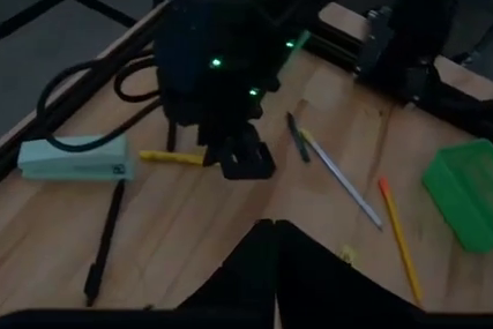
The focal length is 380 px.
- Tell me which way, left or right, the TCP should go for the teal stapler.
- left
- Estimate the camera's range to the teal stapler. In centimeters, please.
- 39.9 cm
